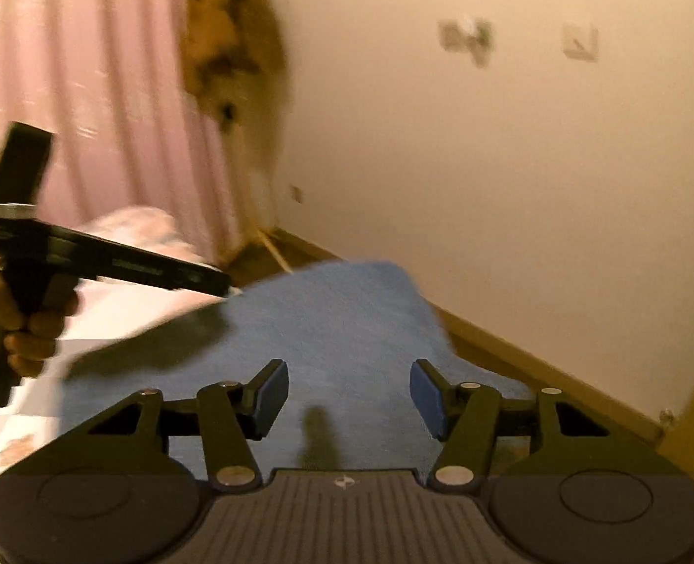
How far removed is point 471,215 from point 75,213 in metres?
1.71

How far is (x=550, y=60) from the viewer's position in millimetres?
729

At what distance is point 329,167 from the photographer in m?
1.63

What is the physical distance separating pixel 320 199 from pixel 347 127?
44.5 cm

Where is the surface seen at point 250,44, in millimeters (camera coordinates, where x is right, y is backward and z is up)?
(-433, -1360, 1064)

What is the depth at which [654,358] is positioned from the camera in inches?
31.68

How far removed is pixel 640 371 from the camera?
85.4 cm

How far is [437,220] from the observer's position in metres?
1.29

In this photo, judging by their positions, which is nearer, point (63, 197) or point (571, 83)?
point (571, 83)

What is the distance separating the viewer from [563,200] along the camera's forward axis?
892 millimetres

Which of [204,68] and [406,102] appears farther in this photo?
[204,68]

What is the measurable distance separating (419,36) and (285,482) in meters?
1.27

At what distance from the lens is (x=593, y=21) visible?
57.8cm

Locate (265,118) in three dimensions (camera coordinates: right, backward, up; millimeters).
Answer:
(-449, -1855, 901)

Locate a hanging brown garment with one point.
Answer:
(231,48)

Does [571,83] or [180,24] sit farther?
[180,24]

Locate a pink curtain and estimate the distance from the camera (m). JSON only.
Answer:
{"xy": [77, 97], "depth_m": 1.174}

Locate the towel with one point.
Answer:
[340,324]

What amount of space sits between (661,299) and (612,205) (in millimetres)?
304

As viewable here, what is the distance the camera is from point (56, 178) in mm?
1250
